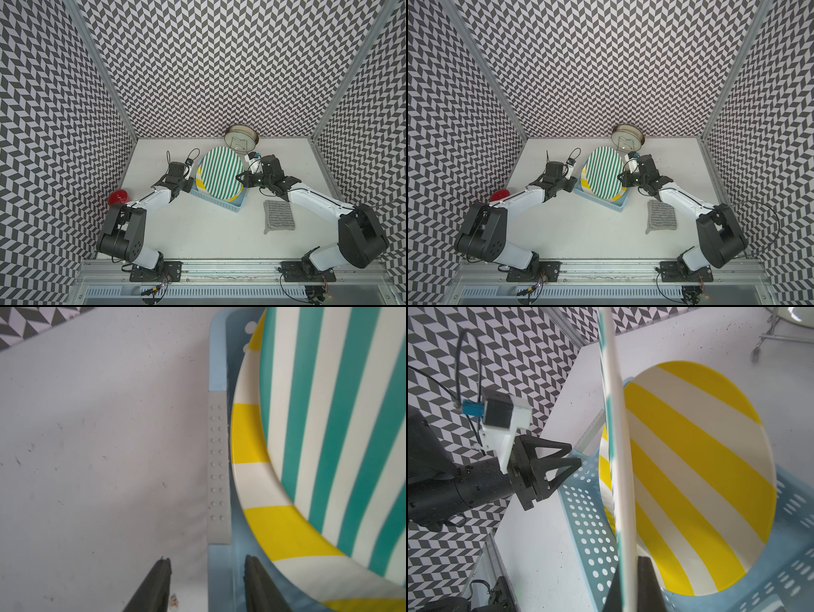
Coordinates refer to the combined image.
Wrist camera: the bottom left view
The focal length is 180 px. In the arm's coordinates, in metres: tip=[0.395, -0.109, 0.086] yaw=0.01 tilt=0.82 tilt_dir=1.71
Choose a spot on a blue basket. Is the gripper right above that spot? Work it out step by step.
Blue basket: at (218, 356)
Going straight down, the gripper lands at: (201, 545)
Gap right in the picture ≈ 0.021 m
Gap up in the picture ≈ 0.135 m
Picture right, in the arm's axes = (cos(yaw), sin(yaw)) = (cos(0.01), sin(0.01)) = (1.000, 0.010)
Picture up, in the arm's axes = (-sin(yaw), cos(yaw)) = (-0.010, 1.000)
Move = gap right * picture right + gap up * picture up = 0.021 * (1.000, 0.010) + 0.135 * (-0.010, 1.000) = (0.020, 0.135) m
Goal = tip + move = (0.395, -0.109) + (0.020, 0.135) = (0.415, 0.026) m
Distance to move = sqrt(0.020^2 + 0.135^2) = 0.136 m
Lined up (within 0.02 m)? 0.136 >= 0.02, so no
